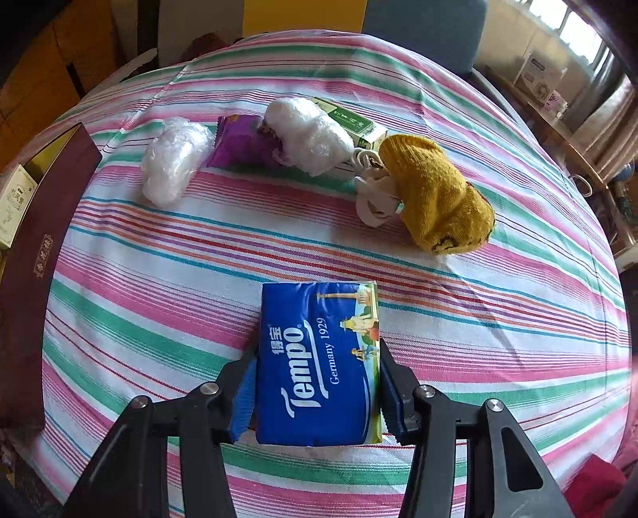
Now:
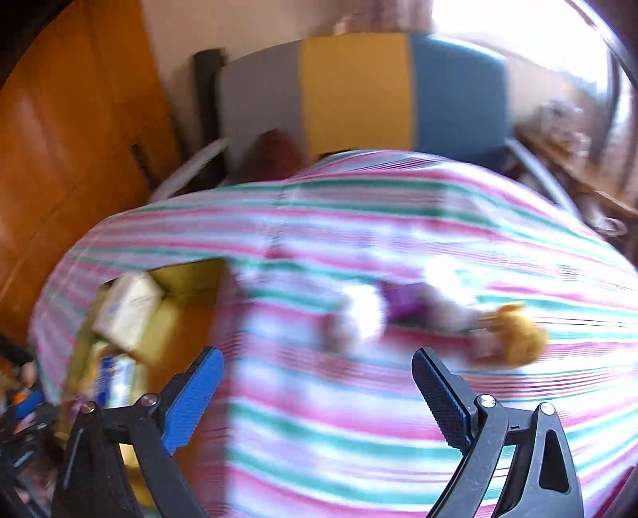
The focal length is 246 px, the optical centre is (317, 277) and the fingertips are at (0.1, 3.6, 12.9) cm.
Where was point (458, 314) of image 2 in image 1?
[319, 147]
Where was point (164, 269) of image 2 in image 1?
[41, 154]
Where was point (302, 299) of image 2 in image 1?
[141, 155]
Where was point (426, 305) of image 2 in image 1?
[274, 138]
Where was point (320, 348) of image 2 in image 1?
[138, 201]
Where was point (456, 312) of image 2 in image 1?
[317, 144]
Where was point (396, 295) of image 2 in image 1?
[228, 127]
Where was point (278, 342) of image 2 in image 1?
[98, 201]
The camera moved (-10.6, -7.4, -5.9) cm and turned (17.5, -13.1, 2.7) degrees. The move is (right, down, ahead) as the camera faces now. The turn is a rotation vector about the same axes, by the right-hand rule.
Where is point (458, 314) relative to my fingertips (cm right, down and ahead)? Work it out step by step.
In image 1: (319, 147)
Lens distortion: too large to triangulate
Depth ≈ 21.2 cm
Right of the camera ≈ 13.9 cm
Down from the camera ≈ 3.7 cm
Offset = (right, down, depth) - fingertips = (13.9, 3.7, 21.2) - (0.1, 3.6, 12.9) = (13.8, 0.1, 8.3) cm
Between the fingers? no
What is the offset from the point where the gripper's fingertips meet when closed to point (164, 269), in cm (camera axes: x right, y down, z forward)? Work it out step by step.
In image 1: (41, 154)
Lens distortion: too large to triangulate
Depth ≈ 28.3 cm
Right of the camera ≈ -20.5 cm
Down from the camera ≈ -1.1 cm
Offset = (right, down, depth) - fingertips = (-20.5, -1.1, 28.3) - (0.1, 3.6, 12.9) = (-20.6, -4.7, 15.4) cm
Between the fingers? no
